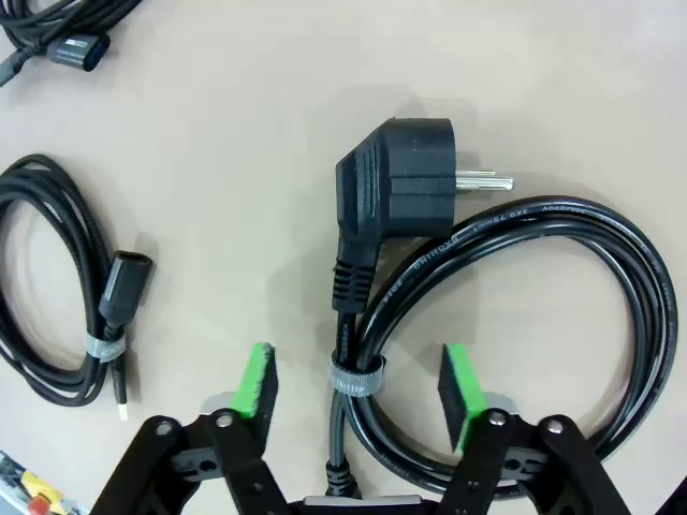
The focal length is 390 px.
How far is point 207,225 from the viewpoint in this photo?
0.150 metres

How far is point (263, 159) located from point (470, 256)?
83mm

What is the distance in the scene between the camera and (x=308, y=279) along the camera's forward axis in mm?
151

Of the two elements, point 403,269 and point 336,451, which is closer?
point 403,269

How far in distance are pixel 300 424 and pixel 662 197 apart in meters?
0.193

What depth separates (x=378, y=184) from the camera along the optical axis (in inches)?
4.16

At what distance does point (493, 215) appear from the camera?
124 mm

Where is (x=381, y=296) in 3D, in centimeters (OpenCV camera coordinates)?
(1.3, 1.1, 13.5)

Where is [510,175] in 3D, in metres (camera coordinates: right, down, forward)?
(0.060, -0.032, 0.130)

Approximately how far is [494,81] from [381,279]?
3.35 inches

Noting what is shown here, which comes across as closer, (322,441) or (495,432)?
(495,432)

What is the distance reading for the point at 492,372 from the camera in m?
0.153

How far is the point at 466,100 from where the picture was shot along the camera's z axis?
124 millimetres

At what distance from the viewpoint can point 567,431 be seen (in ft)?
0.301

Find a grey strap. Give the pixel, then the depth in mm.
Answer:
[354,376], 138 mm

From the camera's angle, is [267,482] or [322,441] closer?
[267,482]

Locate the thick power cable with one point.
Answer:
[601,279]

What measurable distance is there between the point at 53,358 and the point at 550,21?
309 millimetres

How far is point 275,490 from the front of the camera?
0.076 meters
